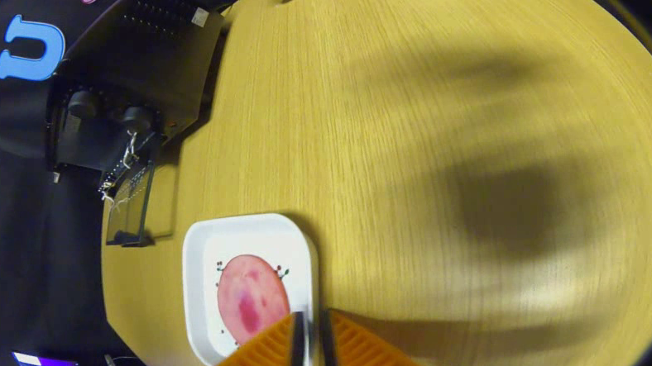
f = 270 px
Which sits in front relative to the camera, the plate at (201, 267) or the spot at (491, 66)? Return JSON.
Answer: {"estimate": "spot at (491, 66)"}
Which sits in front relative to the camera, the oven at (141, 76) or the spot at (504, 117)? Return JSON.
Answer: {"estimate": "spot at (504, 117)"}
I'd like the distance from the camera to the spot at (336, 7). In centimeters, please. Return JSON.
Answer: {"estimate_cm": 21}
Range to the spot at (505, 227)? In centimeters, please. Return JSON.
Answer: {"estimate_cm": 11}
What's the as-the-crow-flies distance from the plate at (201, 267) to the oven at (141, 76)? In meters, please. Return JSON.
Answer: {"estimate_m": 0.22}
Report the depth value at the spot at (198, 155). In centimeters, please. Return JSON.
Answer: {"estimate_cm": 28}
